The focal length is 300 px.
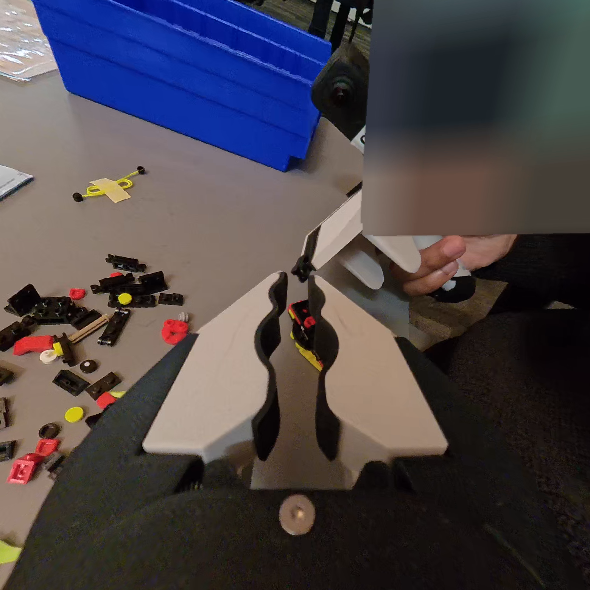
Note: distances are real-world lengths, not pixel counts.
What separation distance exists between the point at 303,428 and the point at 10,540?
144 millimetres

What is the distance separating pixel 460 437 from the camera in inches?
2.53

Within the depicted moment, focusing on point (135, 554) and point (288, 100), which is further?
point (288, 100)

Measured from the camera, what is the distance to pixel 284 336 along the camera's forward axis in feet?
0.772

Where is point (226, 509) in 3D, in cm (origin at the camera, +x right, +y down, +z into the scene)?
(-1.1, 3.6, 4.9)

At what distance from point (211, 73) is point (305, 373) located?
0.310 m

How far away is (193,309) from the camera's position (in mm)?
229

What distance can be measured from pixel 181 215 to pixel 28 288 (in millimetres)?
135

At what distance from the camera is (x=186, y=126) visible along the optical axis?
37.0cm

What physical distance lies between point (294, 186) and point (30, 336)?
0.292 metres

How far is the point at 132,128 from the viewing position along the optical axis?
0.358m

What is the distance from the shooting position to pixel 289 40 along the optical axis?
17.65 inches

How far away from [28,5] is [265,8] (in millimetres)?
4853

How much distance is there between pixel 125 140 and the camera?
340mm

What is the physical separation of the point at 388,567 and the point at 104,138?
41.2 cm

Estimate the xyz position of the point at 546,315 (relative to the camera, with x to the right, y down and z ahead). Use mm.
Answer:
(206, 17, 244)

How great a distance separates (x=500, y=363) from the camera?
0.215 meters

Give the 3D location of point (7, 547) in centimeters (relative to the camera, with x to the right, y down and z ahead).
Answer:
(-12.0, 10.6, 12.7)

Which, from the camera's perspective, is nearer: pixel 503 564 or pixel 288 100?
pixel 503 564

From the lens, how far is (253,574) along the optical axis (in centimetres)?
4.2
